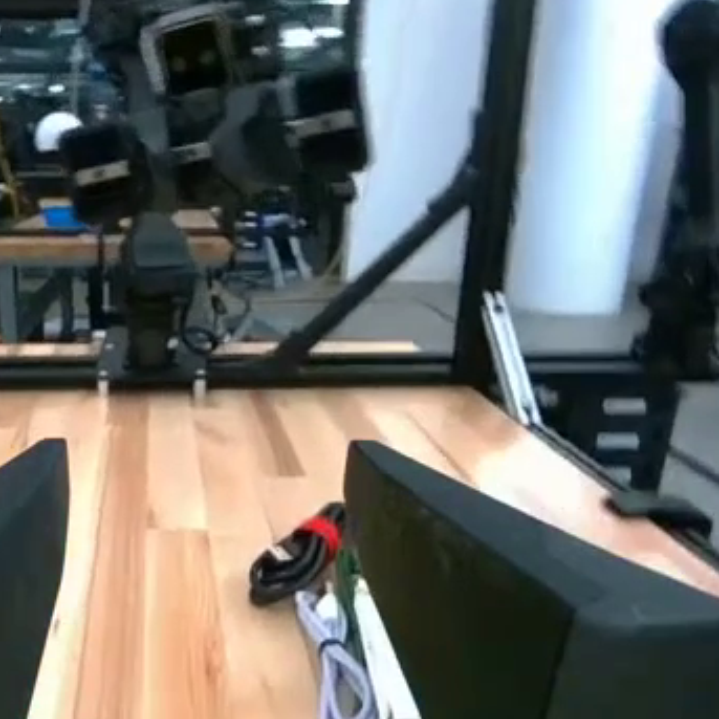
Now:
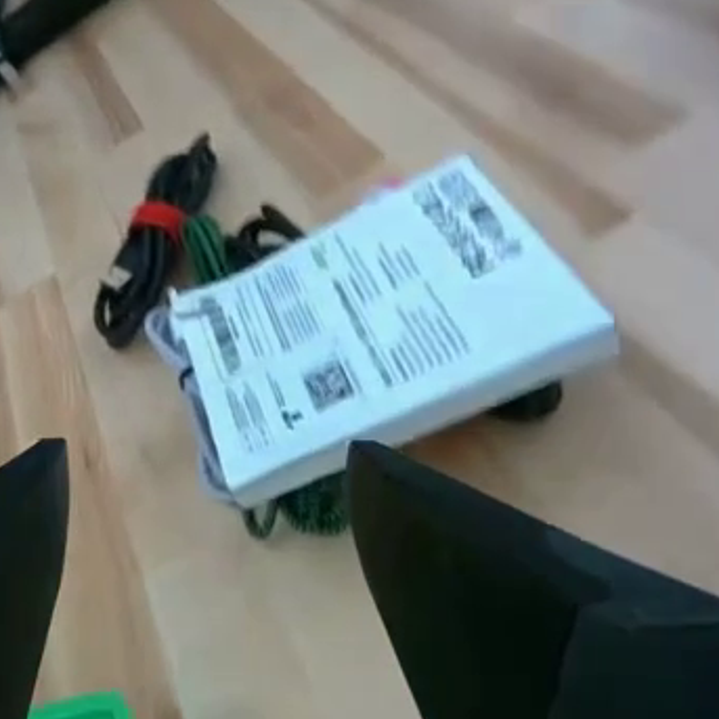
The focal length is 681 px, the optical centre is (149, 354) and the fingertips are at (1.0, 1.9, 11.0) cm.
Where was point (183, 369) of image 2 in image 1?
[328, 639]
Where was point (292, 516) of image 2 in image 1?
out of view
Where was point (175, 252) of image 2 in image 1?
[329, 562]
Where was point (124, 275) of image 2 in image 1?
[285, 555]
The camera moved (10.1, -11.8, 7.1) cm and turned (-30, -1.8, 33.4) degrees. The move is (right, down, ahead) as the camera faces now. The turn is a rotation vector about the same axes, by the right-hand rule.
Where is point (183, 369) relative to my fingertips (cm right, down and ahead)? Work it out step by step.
Same point in image 1: (328, 639)
Lens distortion: small
With the camera's turn undone = (328, 639) rotated by (30, 1.8, -33.4) degrees = (368, 140)
Disparity in y = 140 - 369 = -229 px
Pixels from centre = 140 - 354 = -214 px
Depth = (focal length * move down - pixels from centre * move ahead) / disparity = (681 * (-11.8) - (-214) * 7.1) / (-229) = (-8035.8 - (-1519.4)) / (-229) = -6516.4 / (-229) = 28.5 cm
Right of the camera = (x - centre x) * depth / focal length = (183 - 149) * 28.5 / 681 = 1.4 cm
Down from the camera = (y - centre y) * depth / focal length = (369 - 354) * 28.5 / 681 = 0.6 cm
From the fingertips = (right, down, depth) - fingertips = (1.4, 0.6, 28.5) - (1.0, 1.9, 11.0) = (0.4, -1.3, 17.5) cm
Is that point where the fingertips would close? no
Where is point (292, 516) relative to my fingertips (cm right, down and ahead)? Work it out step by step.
Same point in image 1: out of view, so can't triangulate
Estimated depth ≈ 23.7 cm
Right of the camera = (x - centre x) * depth / focal length = (292 - 149) * 23.7 / 681 = 5.0 cm
Down from the camera = (y - centre y) * depth / focal length = (516 - 354) * 23.7 / 681 = 5.6 cm
From the fingertips = (right, down, depth) - fingertips = (5.0, 5.6, 23.7) - (1.0, 1.9, 11.0) = (4.0, 3.7, 12.7) cm
Is that point where the fingertips would close? no
